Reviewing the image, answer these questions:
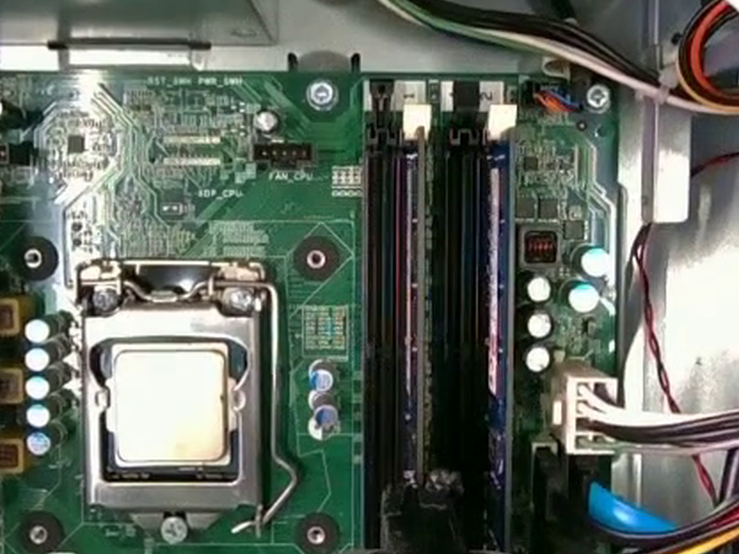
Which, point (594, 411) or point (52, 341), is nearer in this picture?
point (594, 411)

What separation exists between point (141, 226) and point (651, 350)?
0.474ft

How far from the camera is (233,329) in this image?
18.5 centimetres

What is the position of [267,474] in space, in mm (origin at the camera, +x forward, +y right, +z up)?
(192, -27, -53)

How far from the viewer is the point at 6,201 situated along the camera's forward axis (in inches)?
7.33

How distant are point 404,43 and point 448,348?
0.277 feet

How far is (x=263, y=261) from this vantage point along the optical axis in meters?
0.188

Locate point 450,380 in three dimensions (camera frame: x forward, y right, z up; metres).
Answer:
(0.186, 0.021, -0.027)

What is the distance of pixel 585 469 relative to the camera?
0.176m

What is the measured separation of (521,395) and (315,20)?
0.381ft

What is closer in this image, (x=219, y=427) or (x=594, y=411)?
(x=594, y=411)

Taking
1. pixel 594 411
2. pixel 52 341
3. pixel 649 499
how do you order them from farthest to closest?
pixel 649 499 > pixel 52 341 > pixel 594 411

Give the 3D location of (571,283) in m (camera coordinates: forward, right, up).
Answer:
(0.183, 0.052, -0.002)

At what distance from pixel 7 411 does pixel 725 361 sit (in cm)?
20.4

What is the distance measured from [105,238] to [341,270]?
0.208 ft

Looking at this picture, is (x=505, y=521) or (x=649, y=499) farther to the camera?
(x=649, y=499)

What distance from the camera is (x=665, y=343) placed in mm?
206

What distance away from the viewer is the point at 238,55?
0.191 m

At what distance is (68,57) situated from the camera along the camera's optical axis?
0.187 meters

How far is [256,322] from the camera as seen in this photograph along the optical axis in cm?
18.5

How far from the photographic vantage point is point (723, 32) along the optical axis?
0.506ft

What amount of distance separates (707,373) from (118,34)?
0.192 m

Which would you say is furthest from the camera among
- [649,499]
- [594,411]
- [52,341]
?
[649,499]
